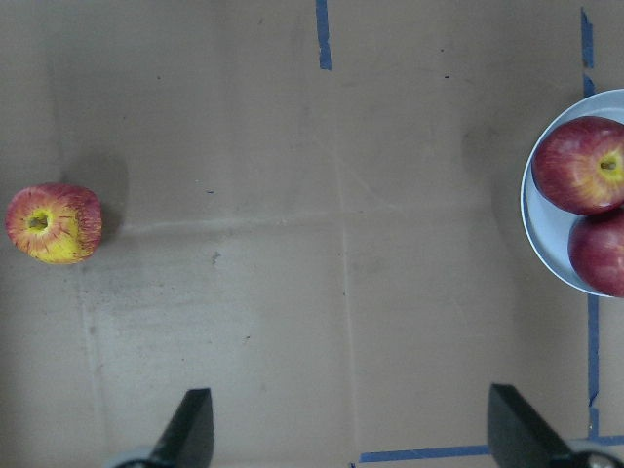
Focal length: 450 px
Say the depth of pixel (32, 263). 42.1cm
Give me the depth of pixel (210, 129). 40.8cm
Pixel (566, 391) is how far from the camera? 43.0cm
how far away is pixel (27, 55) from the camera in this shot 40.2cm
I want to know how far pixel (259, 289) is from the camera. 42.2cm
